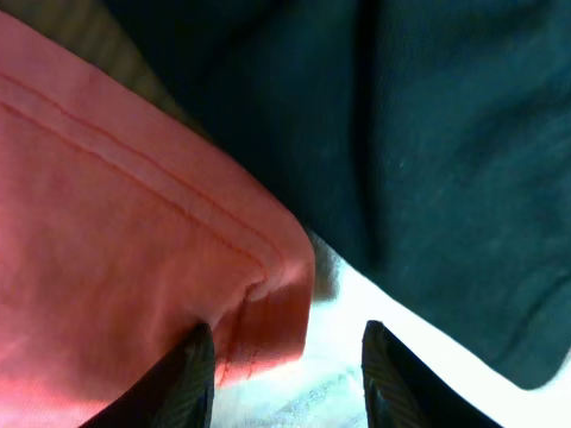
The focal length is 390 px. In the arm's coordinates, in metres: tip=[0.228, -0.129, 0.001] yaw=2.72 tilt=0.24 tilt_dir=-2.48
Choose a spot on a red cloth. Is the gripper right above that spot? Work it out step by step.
Red cloth: at (100, 237)
Where the gripper would land: (281, 338)
Error right in the image ~ -0.045 m
Error up in the image ~ 0.027 m
Image right, in the arm's axes = (cos(yaw), sin(yaw)) = (cos(2.72), sin(2.72)) = (-0.912, 0.409)
Image up, in the arm's axes = (-sin(yaw), cos(yaw)) = (-0.409, -0.912)
Move = error right * image right + error up * image up = -0.045 * (-0.912, 0.409) + 0.027 * (-0.409, -0.912) = (0.030, -0.043) m
Goal = tip + move = (0.228, -0.129) + (0.030, -0.043) = (0.258, -0.172) m
Length of the move = sqrt(0.030**2 + (-0.043)**2) = 0.052 m
Lined up (within 0.02 m)? 0.052 >= 0.02, so no
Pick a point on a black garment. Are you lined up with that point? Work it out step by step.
Black garment: at (449, 125)
Where the gripper would land: (281, 338)
Error right in the image ~ 0.039 m
Error up in the image ~ 0.055 m
Image right, in the arm's axes = (cos(yaw), sin(yaw)) = (cos(2.72), sin(2.72)) = (-0.912, 0.409)
Image up, in the arm's axes = (-sin(yaw), cos(yaw)) = (-0.409, -0.912)
Move = error right * image right + error up * image up = 0.039 * (-0.912, 0.409) + 0.055 * (-0.409, -0.912) = (-0.058, -0.034) m
Goal = tip + move = (0.228, -0.129) + (-0.058, -0.034) = (0.170, -0.163) m
Length of the move = sqrt((-0.058)**2 + (-0.034)**2) = 0.067 m
Lined up (within 0.02 m)? 0.067 >= 0.02, so no
